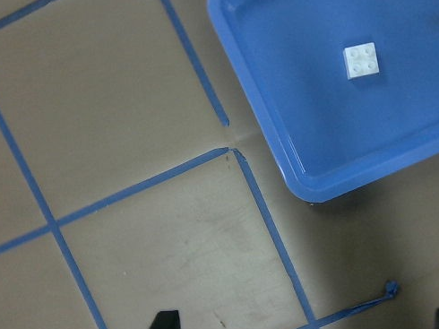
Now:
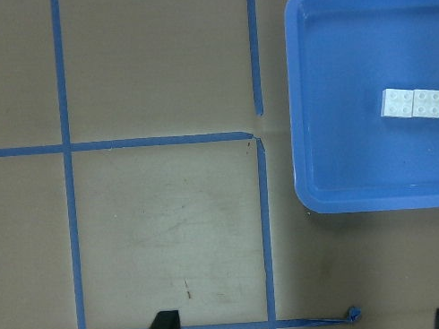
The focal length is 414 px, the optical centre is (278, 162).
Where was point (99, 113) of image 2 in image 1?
[71, 180]
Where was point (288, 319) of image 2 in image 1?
[328, 315]
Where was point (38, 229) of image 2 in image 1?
[57, 313]
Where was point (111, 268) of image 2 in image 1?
[140, 325]
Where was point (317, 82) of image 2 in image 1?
[271, 71]
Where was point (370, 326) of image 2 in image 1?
[413, 293]
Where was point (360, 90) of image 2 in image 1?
[317, 62]
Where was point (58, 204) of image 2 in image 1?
[66, 282]
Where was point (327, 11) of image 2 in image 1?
out of view
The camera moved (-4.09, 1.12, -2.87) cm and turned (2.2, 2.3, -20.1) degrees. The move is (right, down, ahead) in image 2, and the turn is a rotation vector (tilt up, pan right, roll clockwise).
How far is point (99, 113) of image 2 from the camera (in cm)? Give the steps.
Same point in image 1: (71, 180)
Lens distortion: small
With the camera's turn undone = (71, 180) rotated by (-2.2, -2.3, 20.1) degrees = (54, 119)
Parallax in x = 54 - 99 = -45 px
Pixels from centre = 54 - 278 = -224 px
Depth = (focal length * move right - pixels from centre * move ahead) / parallax = (414 * (-4.09) - (-224) * (-2.87)) / (-45) = (-1693.26 - 642.88) / (-45) = -2336.14 / (-45) = 51.9 cm
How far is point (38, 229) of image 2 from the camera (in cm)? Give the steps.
Same point in image 1: (57, 313)
Lens distortion: small
With the camera's turn undone = (57, 313) rotated by (-2.2, -2.3, 20.1) degrees = (-10, 243)
Parallax in x = -10 - 38 = -48 px
Pixels from centre = -10 - 278 = -288 px
Depth = (focal length * move right - pixels from centre * move ahead) / parallax = (414 * (-4.09) - (-288) * (-2.87)) / (-48) = (-1693.26 - 826.56) / (-48) = -2519.82 / (-48) = 52.5 cm
